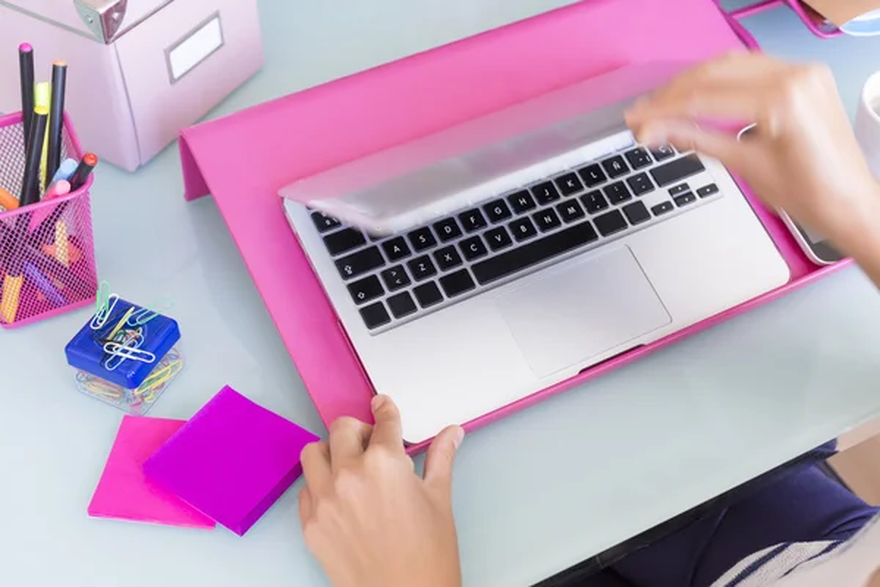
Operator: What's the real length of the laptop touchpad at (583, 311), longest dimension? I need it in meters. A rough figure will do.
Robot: 0.10 meters
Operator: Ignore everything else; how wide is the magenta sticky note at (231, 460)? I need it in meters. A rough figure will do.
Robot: 0.09 meters
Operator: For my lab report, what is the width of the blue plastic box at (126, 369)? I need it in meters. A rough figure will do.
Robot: 0.05 meters
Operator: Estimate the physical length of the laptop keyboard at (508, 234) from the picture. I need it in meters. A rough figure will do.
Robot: 0.26 meters
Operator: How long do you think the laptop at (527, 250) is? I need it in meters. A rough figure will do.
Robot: 0.29 meters
